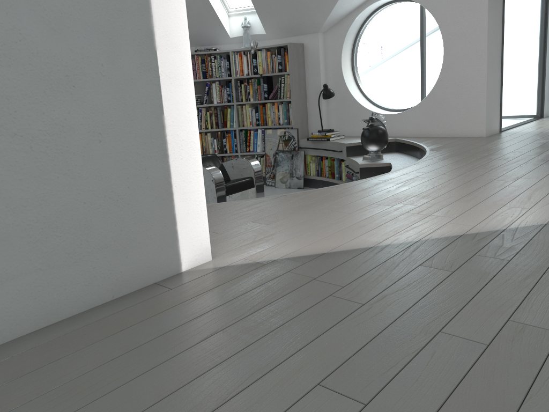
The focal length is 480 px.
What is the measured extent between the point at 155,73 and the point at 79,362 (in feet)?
3.33

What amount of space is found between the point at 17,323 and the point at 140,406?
2.02ft

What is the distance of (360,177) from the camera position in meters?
5.42

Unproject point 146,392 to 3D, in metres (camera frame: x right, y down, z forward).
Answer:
(-0.31, 0.48, 1.14)

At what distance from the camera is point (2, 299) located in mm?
1428

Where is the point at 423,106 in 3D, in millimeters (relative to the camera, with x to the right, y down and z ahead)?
(1892, -1084, 6045)

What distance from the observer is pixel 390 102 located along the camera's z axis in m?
25.9

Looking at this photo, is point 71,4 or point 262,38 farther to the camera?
point 262,38

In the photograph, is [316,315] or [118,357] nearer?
[118,357]

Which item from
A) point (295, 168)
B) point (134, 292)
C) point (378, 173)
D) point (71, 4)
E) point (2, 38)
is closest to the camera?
point (2, 38)

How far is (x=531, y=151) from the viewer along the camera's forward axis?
4.32 meters

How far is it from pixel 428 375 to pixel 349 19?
6.08 meters

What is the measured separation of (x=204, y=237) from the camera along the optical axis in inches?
78.8

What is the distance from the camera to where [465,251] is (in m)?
1.92

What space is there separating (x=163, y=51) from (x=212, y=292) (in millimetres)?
909

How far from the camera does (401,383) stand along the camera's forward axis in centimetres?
111

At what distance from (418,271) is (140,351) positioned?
101 centimetres

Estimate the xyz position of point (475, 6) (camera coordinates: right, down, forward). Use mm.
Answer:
(2288, -2108, 5402)

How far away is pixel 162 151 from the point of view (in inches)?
71.2

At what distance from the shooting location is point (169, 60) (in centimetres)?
180

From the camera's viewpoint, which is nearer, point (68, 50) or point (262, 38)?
point (68, 50)

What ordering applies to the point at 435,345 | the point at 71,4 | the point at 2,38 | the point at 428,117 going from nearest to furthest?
the point at 435,345 → the point at 2,38 → the point at 71,4 → the point at 428,117

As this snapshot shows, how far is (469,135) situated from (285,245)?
14.2 ft
